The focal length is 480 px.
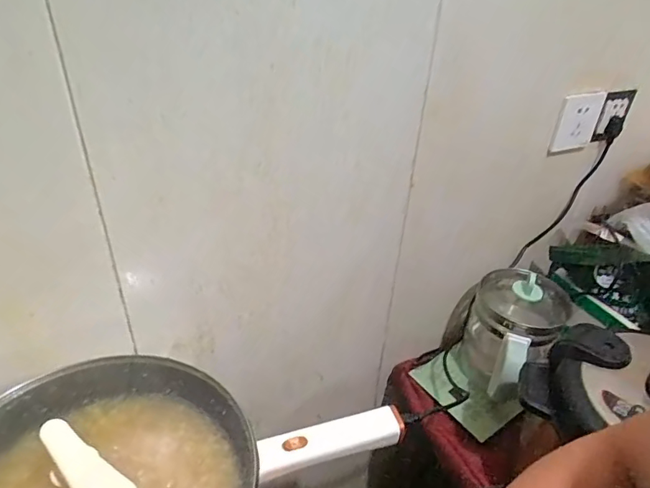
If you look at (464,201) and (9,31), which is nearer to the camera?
(9,31)

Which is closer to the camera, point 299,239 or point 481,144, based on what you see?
point 299,239

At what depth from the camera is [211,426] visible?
0.583 metres

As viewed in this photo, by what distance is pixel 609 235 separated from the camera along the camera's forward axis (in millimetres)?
756

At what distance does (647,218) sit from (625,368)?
305 mm

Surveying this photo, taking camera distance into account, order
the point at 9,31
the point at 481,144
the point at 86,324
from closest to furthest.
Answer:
1. the point at 9,31
2. the point at 86,324
3. the point at 481,144

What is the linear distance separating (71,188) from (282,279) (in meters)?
0.277

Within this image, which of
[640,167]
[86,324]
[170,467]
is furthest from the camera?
[640,167]

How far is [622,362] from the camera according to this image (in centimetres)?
55.7

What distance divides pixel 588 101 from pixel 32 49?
2.169 feet

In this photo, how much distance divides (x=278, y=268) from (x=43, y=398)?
30.0 cm

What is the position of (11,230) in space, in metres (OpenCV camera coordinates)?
(-0.329, -0.014, 0.521)

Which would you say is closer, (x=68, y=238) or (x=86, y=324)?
(x=68, y=238)

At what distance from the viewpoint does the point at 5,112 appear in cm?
45.3

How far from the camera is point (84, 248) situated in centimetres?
55.6

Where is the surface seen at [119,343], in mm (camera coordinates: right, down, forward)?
(-267, 129, 638)

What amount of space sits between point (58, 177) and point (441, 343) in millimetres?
710

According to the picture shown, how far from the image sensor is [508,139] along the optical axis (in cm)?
70.1

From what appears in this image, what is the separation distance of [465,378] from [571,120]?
17.82 inches

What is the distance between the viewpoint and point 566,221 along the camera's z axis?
819 millimetres

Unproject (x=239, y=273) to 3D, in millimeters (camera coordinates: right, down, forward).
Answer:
(-112, 39, 638)

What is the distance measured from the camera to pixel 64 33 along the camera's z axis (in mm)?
449

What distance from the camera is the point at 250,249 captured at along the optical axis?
61.8 centimetres
